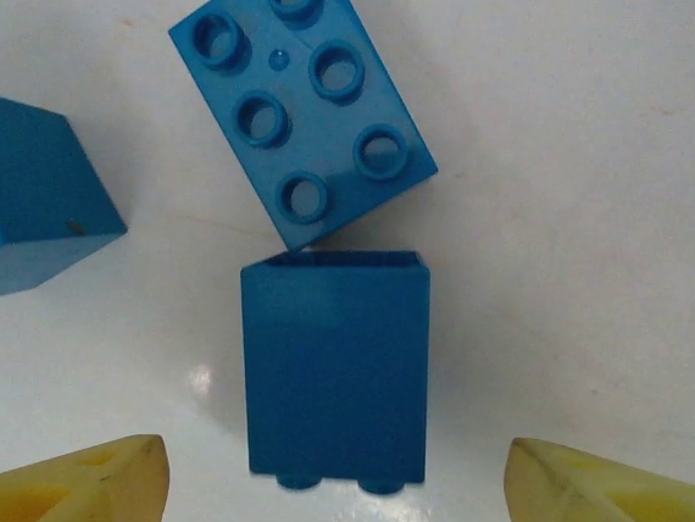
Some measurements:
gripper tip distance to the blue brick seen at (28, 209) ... 75 mm.
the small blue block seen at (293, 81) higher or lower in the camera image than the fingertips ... Higher.
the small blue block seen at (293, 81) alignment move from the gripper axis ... Left by 8 mm / up by 67 mm.
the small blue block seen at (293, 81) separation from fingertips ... 72 mm.
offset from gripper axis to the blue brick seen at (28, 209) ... Left by 57 mm / up by 46 mm.
